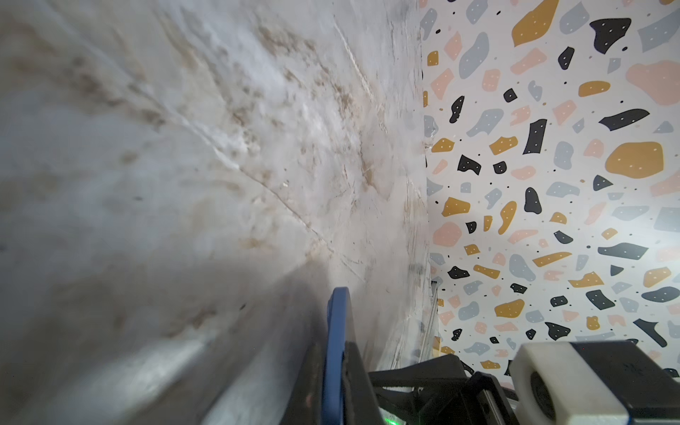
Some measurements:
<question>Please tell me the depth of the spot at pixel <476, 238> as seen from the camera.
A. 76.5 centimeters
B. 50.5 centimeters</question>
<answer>B.</answer>
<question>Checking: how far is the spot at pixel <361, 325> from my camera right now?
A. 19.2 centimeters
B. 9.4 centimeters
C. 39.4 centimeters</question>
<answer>A.</answer>
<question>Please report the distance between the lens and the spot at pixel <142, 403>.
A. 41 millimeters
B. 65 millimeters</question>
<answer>B.</answer>
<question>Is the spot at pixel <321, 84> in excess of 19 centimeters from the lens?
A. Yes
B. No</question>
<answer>B.</answer>
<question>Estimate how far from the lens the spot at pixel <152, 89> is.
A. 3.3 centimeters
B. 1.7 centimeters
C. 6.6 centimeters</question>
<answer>C.</answer>
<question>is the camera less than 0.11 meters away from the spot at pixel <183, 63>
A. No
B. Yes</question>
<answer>B.</answer>
